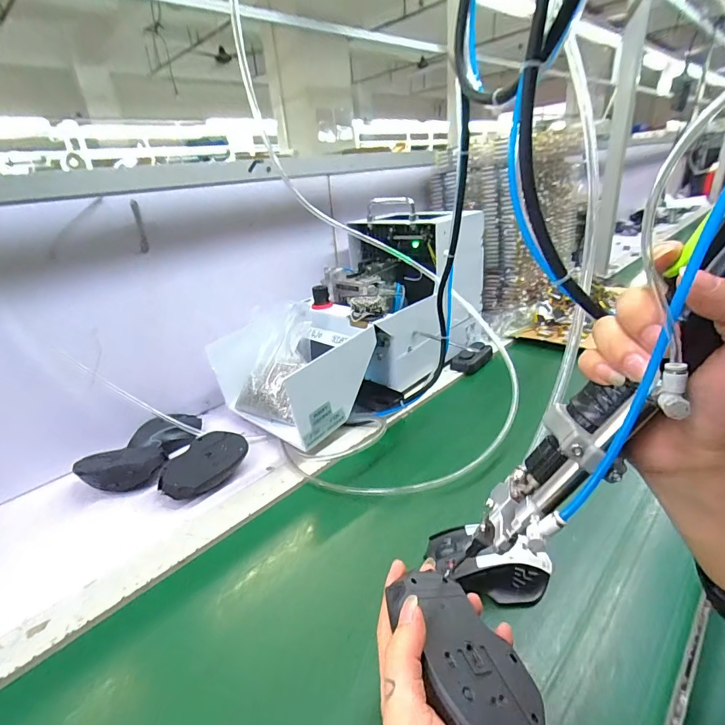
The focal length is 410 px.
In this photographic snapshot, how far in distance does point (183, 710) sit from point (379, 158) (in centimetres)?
92.5

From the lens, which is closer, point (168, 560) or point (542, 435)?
point (542, 435)

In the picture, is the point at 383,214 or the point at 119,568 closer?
the point at 119,568

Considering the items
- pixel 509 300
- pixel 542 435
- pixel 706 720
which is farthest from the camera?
pixel 509 300

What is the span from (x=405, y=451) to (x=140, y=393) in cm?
42.4

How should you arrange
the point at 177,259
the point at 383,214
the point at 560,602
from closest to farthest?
the point at 560,602, the point at 177,259, the point at 383,214

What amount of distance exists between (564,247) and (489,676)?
1.067m

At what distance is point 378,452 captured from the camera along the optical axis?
602 mm

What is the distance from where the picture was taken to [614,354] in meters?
0.212

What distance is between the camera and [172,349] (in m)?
0.688

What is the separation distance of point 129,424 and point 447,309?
0.531m

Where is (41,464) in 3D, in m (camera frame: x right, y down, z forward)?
(-0.476, 0.150, 0.607)

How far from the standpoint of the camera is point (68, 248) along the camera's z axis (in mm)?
539

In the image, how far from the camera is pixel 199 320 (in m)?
0.716

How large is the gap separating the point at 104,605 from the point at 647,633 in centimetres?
50.2

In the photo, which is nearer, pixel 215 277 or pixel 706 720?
pixel 706 720

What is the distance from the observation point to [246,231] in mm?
717

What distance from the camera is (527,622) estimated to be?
1.183 ft

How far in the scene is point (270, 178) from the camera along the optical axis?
711 mm

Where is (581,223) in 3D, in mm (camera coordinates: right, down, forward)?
(731, -464, 1366)

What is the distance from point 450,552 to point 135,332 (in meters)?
0.549

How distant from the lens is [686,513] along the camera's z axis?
0.225 metres

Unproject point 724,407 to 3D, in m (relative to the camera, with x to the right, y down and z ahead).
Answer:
(0.167, 0.021, 0.189)
